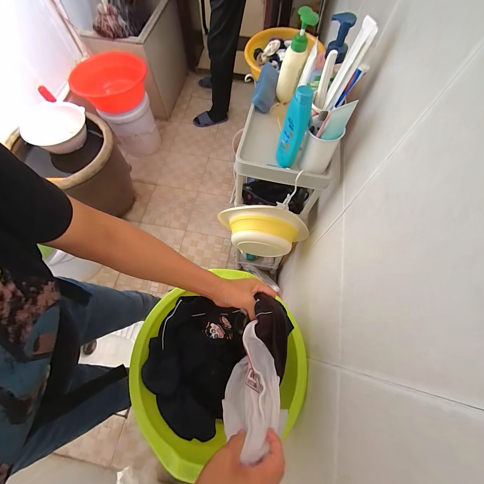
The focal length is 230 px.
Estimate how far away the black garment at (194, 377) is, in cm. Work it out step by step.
Edges: (228, 308), (180, 438)
Actual size ≈ 36.7 cm
Size in pixels = √((228 − 180)² + (438 − 308)²) = 139 px
Depth = focal length × actual size / size in pixels = 230 × 36.7 / 139 = 60.7 cm
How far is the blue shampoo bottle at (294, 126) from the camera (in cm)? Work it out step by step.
Edges: (307, 85), (284, 168)
Actual size ≈ 17.8 cm
Size in pixels = √((307 − 284)² + (168 − 85)²) = 86 px
Depth = focal length × actual size / size in pixels = 230 × 17.8 / 86 = 47.6 cm
